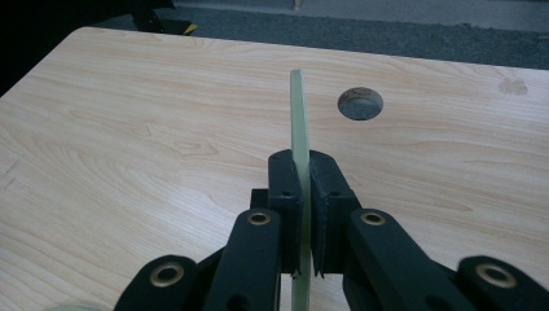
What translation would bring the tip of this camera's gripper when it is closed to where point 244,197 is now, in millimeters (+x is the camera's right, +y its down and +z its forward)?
(-39, 36, 168)

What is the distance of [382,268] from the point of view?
0.177ft

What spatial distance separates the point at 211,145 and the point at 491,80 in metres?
0.314

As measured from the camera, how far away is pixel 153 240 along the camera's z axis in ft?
0.898

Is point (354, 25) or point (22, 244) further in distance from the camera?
point (354, 25)

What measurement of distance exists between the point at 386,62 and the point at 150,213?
320 mm

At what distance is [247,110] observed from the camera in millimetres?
341

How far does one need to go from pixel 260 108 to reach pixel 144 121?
0.508 feet

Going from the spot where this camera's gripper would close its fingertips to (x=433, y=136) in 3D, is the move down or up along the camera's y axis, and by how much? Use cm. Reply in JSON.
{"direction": "up", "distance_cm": 2.5}

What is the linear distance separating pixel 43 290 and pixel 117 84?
27.7 centimetres

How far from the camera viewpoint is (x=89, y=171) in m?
0.335

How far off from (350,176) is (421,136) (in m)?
0.084

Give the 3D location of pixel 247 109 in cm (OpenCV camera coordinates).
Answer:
(-3.2, -5.5, 34.2)

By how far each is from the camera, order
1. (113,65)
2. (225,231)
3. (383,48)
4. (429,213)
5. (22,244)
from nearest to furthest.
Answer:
1. (429,213)
2. (225,231)
3. (22,244)
4. (113,65)
5. (383,48)

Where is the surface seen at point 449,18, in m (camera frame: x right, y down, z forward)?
(0.792, -0.614, 1.256)

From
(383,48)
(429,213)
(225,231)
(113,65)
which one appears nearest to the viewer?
(429,213)

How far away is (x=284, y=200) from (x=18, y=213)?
1.272 feet

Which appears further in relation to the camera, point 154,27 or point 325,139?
point 154,27

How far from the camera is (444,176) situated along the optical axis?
255 millimetres

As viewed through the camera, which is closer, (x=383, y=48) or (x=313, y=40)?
(x=383, y=48)

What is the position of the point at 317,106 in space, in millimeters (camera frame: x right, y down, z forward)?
(50, -56, 325)

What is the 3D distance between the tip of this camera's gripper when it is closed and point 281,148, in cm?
19.1

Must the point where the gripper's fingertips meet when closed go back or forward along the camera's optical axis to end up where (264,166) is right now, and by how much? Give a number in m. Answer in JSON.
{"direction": "forward", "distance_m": 0.183}

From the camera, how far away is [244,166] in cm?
30.0

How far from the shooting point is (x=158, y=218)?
0.285m

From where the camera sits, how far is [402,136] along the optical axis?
28.5 centimetres

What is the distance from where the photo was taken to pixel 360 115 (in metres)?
0.320
